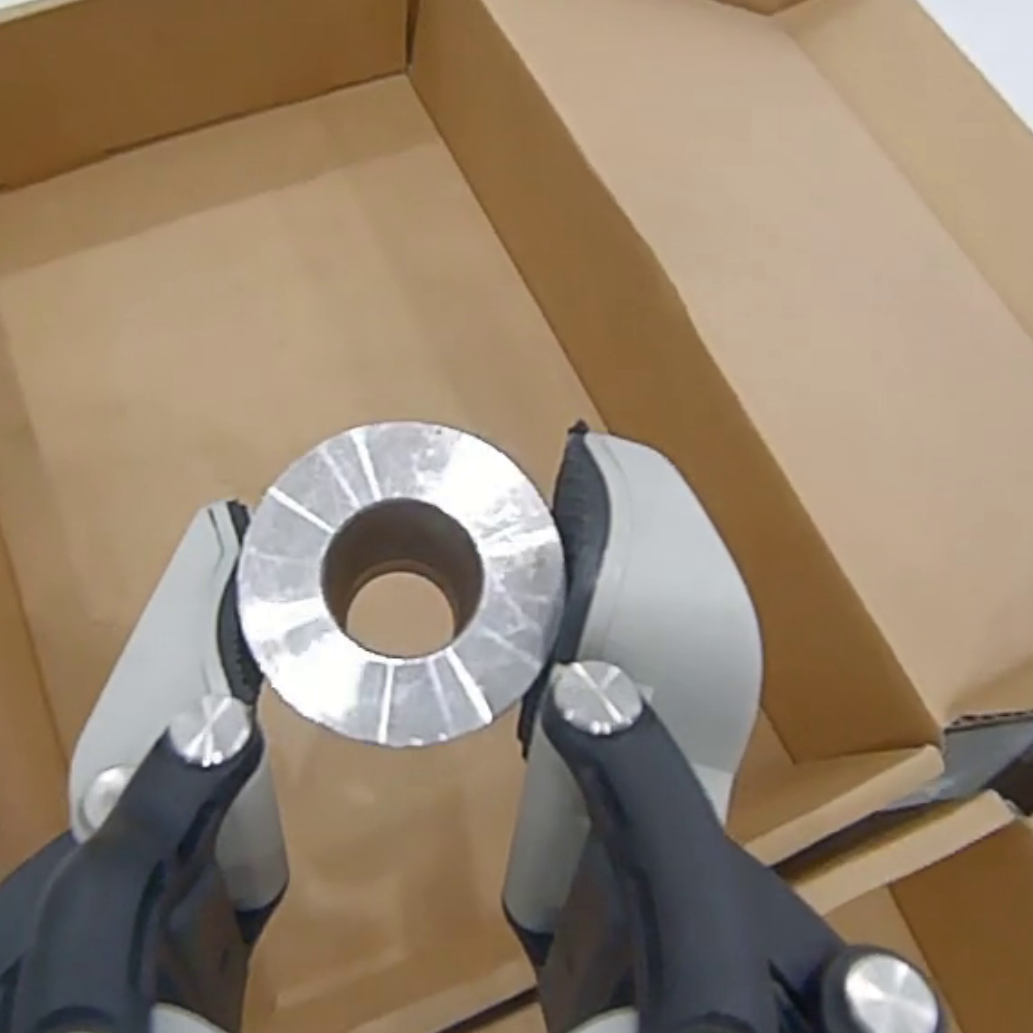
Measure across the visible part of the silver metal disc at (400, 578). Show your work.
Physical size ≈ 4.1 cm
Opposite edges: (361, 738), (439, 426)
Size in the image = √((439 - 361)² + (738 - 426)²) = 322 px
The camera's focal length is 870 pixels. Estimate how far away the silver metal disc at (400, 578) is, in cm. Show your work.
Distance = focal length × physical size / size in the image = 870 × 4.1 / 322 = 11.1 cm
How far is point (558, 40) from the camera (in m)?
0.292
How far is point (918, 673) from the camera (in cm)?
20.6
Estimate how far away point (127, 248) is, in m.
0.320
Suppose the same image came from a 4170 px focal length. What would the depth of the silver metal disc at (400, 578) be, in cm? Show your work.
Distance = focal length × physical size / size in the image = 4170 × 4.1 / 322 = 53.1 cm
